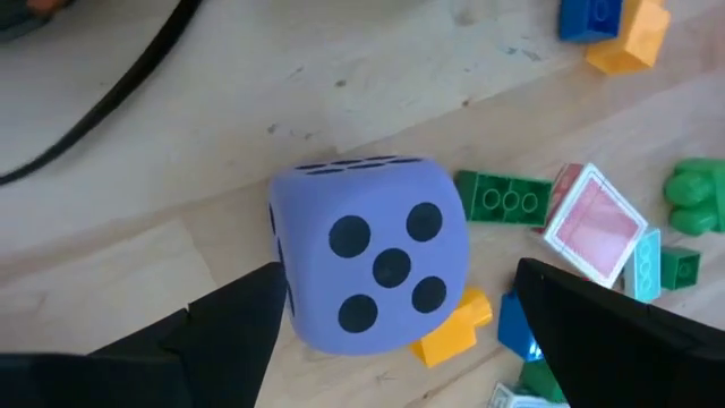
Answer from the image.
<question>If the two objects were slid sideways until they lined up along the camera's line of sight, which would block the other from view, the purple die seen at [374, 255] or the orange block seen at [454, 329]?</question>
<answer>The purple die</answer>
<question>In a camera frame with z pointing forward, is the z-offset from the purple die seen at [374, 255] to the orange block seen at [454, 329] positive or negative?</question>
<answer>Positive</answer>
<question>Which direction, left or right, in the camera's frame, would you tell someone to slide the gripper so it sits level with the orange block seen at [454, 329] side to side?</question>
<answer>Right</answer>
